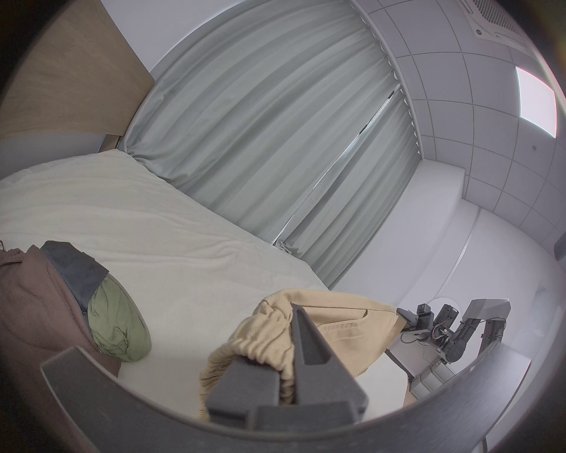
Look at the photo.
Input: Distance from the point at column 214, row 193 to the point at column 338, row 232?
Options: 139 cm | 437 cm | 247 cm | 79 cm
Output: 139 cm
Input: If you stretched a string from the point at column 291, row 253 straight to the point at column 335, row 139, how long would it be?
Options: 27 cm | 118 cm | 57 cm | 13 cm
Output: 118 cm
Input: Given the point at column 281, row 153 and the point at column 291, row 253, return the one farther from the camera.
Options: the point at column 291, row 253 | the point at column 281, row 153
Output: the point at column 291, row 253
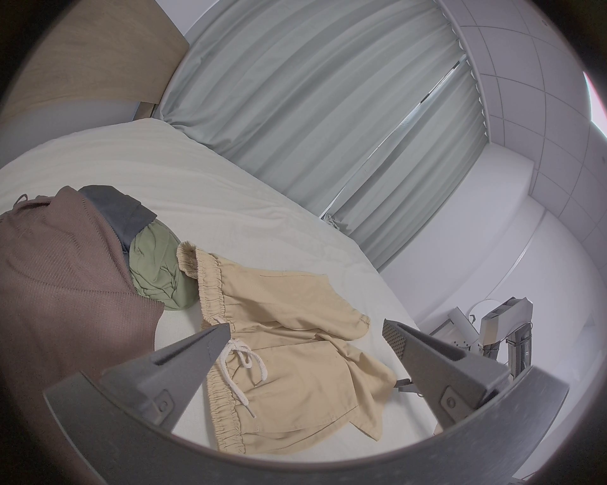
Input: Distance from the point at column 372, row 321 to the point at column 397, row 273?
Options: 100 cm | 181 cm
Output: 181 cm
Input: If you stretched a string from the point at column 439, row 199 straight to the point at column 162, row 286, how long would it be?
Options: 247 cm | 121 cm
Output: 247 cm
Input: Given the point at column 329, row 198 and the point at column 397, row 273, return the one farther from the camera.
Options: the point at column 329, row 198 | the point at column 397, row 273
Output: the point at column 397, row 273
